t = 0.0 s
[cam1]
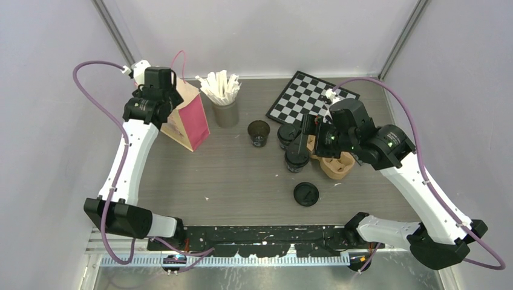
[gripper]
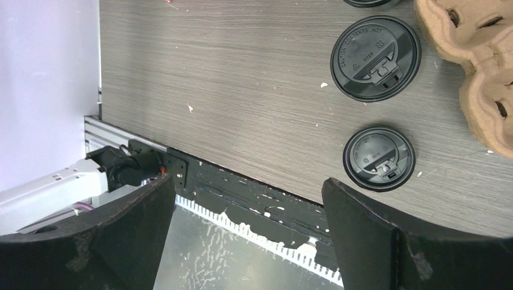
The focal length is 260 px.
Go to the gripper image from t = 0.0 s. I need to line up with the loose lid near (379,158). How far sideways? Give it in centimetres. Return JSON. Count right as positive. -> {"right_cm": 18.3}
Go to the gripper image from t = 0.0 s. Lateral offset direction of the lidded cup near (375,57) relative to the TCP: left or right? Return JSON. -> {"answer": "right"}
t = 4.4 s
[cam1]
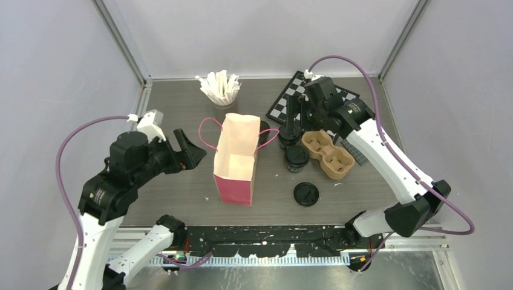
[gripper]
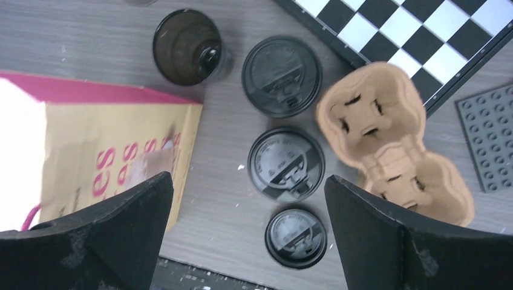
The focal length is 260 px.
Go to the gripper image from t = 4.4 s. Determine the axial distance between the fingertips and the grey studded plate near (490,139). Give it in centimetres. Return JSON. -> {"answer_cm": 13.7}
